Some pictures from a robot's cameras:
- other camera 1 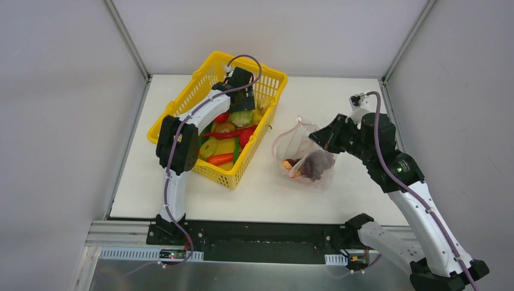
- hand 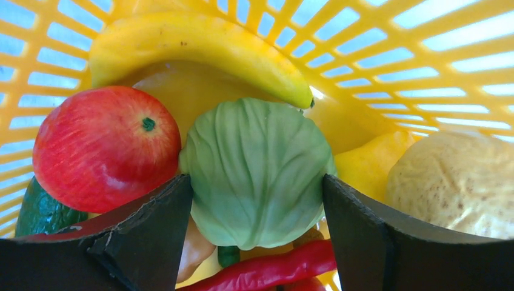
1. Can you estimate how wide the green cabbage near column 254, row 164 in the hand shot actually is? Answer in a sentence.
The green cabbage near column 254, row 164 in the hand shot has a width of 0.077m.
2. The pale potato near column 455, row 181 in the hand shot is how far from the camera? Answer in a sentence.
The depth at the pale potato near column 455, row 181 in the hand shot is 0.111m.
